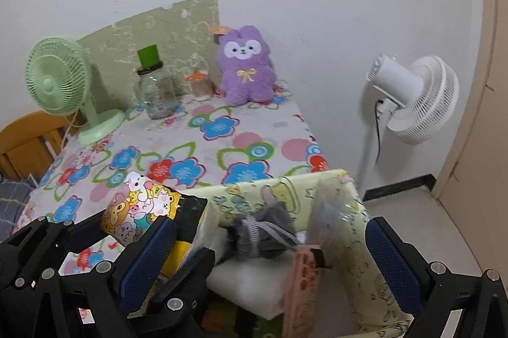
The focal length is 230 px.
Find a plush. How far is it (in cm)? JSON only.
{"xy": [246, 65], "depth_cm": 51.9}
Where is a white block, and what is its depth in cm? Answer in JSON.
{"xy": [250, 280], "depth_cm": 16.4}
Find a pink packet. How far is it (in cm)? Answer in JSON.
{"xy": [303, 289], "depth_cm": 15.5}
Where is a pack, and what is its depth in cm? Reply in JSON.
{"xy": [140, 208], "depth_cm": 12.3}
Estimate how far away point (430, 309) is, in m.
0.043
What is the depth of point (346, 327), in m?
0.156
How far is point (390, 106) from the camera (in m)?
0.600
